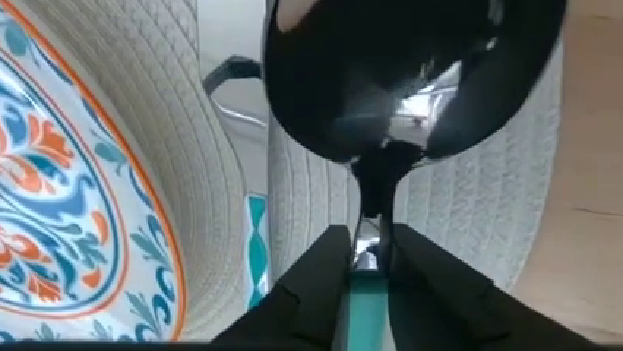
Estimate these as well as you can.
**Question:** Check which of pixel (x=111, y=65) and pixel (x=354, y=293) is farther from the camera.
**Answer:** pixel (x=111, y=65)

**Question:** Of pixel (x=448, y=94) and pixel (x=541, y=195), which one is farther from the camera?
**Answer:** pixel (x=541, y=195)

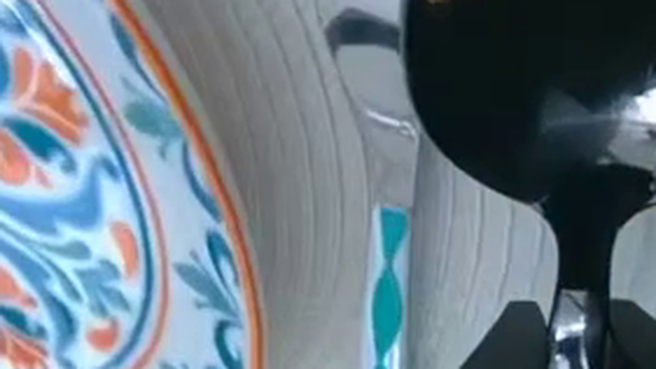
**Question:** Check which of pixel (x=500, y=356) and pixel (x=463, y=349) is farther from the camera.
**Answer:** pixel (x=463, y=349)

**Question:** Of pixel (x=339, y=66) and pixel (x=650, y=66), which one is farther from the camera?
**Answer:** pixel (x=339, y=66)

